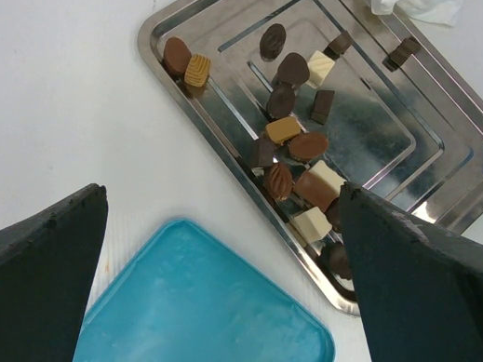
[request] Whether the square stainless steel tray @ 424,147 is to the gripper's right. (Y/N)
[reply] Y.
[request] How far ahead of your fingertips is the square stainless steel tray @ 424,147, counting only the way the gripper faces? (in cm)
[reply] It's 16.9 cm.
